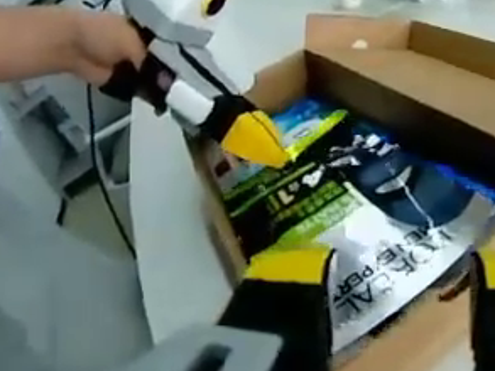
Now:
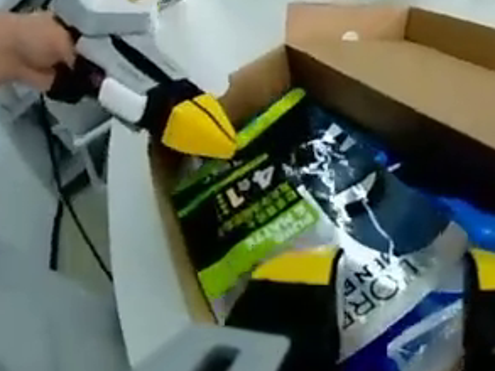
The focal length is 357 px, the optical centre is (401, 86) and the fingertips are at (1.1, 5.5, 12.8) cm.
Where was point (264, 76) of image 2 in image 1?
[285, 76]
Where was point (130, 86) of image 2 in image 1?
[200, 91]
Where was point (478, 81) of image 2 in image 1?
[474, 86]
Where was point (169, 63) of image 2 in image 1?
[224, 77]
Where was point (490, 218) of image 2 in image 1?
[474, 187]
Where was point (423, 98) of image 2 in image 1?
[422, 92]
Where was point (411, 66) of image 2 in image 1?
[418, 72]
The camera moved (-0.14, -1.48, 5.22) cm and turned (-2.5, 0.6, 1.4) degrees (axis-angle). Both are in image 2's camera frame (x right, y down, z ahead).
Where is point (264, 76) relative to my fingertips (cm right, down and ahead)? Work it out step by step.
In image 1: (285, 76)
Lens distortion: too large to triangulate
Estimated depth ≈ 30.7 cm
Right of the camera ≈ -12.4 cm
Down from the camera ≈ -0.9 cm
Offset = (right, down, depth) - fingertips = (-12.4, -0.9, 30.7) - (1.1, 5.5, 12.8) = (-13.5, -6.4, 17.9) cm
Between the fingers? no
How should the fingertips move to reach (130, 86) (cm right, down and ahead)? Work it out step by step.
In image 1: (200, 91)
Lens distortion: too large to triangulate
Estimated depth ≈ 17.4 cm
Right of the camera ≈ -16.7 cm
Down from the camera ≈ 0.0 cm
Offset = (right, down, depth) - fingertips = (-16.7, 0.0, 17.4) - (1.1, 5.5, 12.8) = (-17.8, -5.5, 4.6) cm
Between the fingers? no
